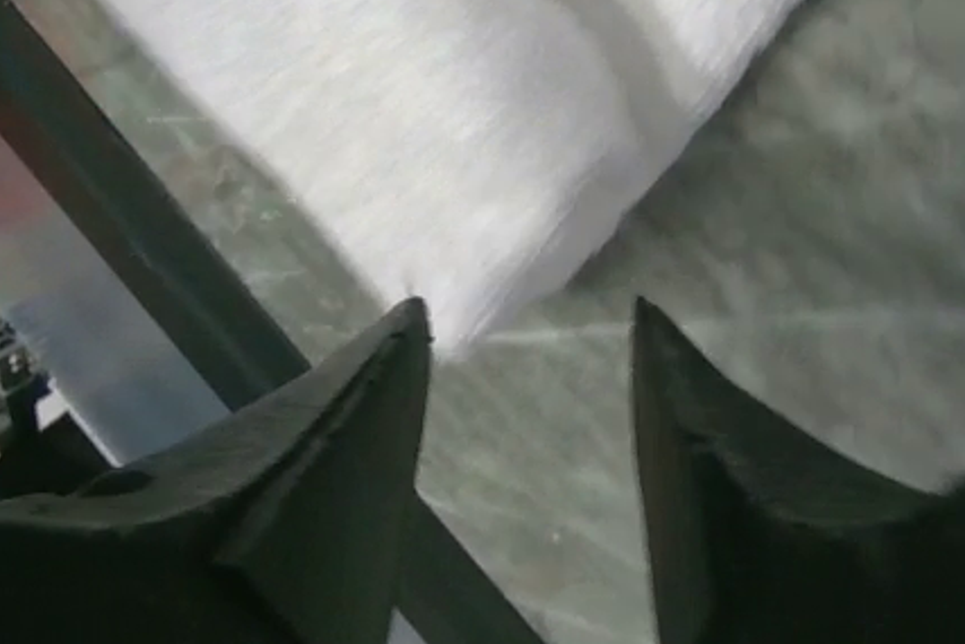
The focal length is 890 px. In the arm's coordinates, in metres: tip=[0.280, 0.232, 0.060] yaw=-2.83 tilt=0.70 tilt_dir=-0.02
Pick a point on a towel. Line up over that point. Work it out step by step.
Towel: at (432, 105)
Going straight down, the gripper lands at: (599, 260)
Offset right in the picture ≈ -0.027 m
Offset up in the picture ≈ 0.029 m
Picture right, in the arm's axes = (cos(yaw), sin(yaw)) = (cos(-2.83), sin(-2.83)) = (-0.952, -0.307)
Picture up, in the arm's axes = (-sin(yaw), cos(yaw)) = (0.307, -0.952)
Move = offset right × picture right + offset up × picture up = -0.027 × (-0.952, -0.307) + 0.029 × (0.307, -0.952) = (0.035, -0.019) m
Goal = tip + move = (0.280, 0.232) + (0.035, -0.019) = (0.315, 0.213) m
Distance to move = √(0.035² + (-0.019)²) = 0.040 m
Lined up before the move (within 0.02 m)? 0.040 ≥ 0.02, so no
